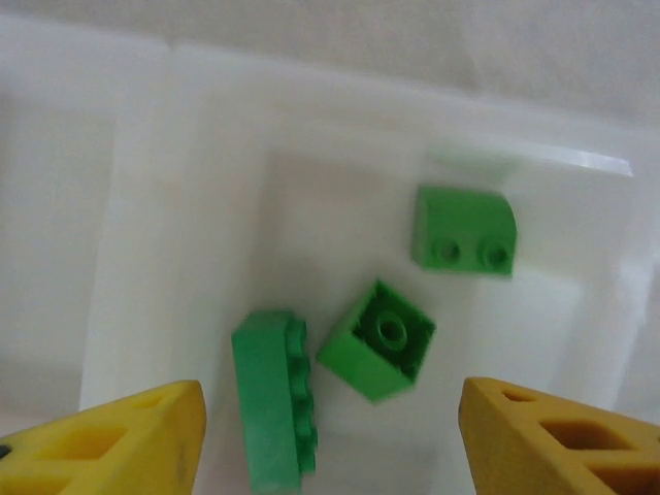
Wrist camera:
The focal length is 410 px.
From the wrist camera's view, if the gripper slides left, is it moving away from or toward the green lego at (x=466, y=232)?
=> Away from.
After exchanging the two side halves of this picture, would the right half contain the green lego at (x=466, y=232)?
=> No.
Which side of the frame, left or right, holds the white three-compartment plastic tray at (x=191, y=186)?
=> Left.
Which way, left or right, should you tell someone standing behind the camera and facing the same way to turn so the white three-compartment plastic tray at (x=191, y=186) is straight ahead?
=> Left.
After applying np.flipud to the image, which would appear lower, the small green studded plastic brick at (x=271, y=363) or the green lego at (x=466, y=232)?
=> The green lego.
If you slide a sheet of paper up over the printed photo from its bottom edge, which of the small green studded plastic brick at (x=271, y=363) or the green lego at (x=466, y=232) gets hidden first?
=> The small green studded plastic brick.
